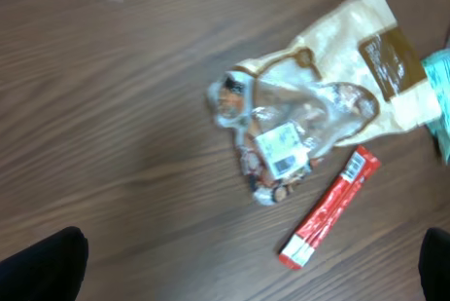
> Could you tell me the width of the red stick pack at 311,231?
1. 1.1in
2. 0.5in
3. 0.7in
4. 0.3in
1.
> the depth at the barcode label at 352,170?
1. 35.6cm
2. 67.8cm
1.
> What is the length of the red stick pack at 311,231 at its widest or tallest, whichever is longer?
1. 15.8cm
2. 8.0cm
1.
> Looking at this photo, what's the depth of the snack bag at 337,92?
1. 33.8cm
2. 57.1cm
1.
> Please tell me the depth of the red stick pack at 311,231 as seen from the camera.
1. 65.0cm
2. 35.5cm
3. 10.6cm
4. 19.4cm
2.
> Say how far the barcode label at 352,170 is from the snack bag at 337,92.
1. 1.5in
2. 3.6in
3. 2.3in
2.
